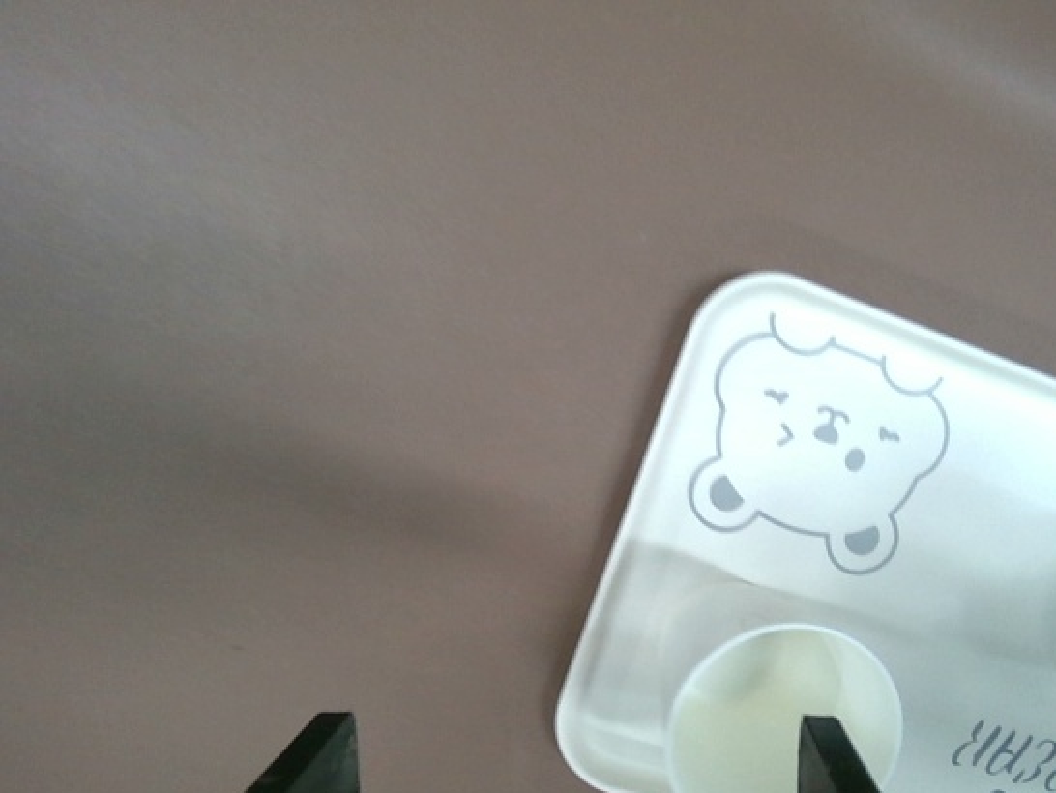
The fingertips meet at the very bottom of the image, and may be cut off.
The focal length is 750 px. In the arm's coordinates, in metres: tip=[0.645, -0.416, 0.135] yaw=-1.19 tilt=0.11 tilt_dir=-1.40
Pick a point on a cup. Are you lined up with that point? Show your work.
Cup: pixel (755, 662)
Spot straight below the gripper: (563, 587)
Gap right in the image ≈ 0.079 m
Gap up in the image ≈ -0.033 m
Image right, in the arm's axes = (cos(yaw), sin(yaw)) = (cos(-1.19), sin(-1.19)) = (0.372, -0.928)
Image up, in the arm's axes = (-sin(yaw), cos(yaw)) = (0.928, 0.372)
Move = gap right × image right + gap up × image up = 0.079 × (0.372, -0.928) + (-0.033) × (0.928, 0.372) = (-0.001, -0.086) m
Goal = tip + move = (0.645, -0.416) + (-0.001, -0.086) = (0.644, -0.502) m
Length of the move = √((-0.001)² + (-0.086)²) = 0.086 m
Lined up (within 0.02 m)? 0.086 ≥ 0.02, so no
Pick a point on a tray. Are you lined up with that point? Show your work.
Tray: pixel (969, 511)
Spot straight below the gripper: (563, 587)
Gap right in the image ≈ 0.173 m
Gap up in the image ≈ 0.027 m
Image right, in the arm's axes = (cos(yaw), sin(yaw)) = (cos(-1.19), sin(-1.19)) = (0.372, -0.928)
Image up, in the arm's axes = (-sin(yaw), cos(yaw)) = (0.928, 0.372)
Move = gap right × image right + gap up × image up = 0.173 × (0.372, -0.928) + 0.027 × (0.928, 0.372) = (0.089, -0.150) m
Goal = tip + move = (0.645, -0.416) + (0.089, -0.150) = (0.734, -0.566) m
Length of the move = √(0.089² + (-0.150)²) = 0.174 m
Lined up (within 0.02 m)? 0.174 ≥ 0.02, so no
